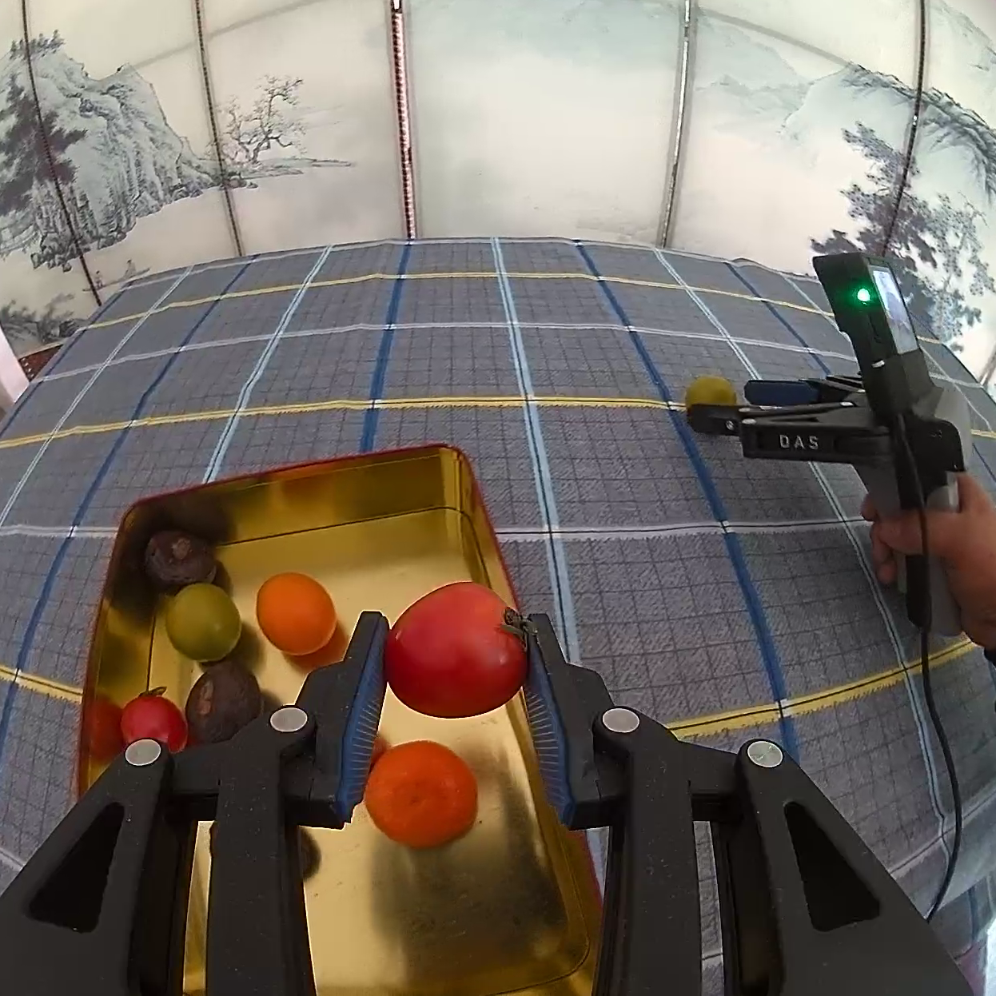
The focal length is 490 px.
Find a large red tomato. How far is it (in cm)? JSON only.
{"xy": [456, 648], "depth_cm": 10.6}
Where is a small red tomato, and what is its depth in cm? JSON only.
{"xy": [153, 719], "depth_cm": 16.2}
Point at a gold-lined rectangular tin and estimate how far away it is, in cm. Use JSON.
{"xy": [322, 493], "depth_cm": 23.8}
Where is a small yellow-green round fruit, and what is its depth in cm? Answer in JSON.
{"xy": [710, 391], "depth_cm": 28.8}
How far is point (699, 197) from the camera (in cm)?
72.4
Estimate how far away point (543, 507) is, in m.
0.267
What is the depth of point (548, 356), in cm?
36.5
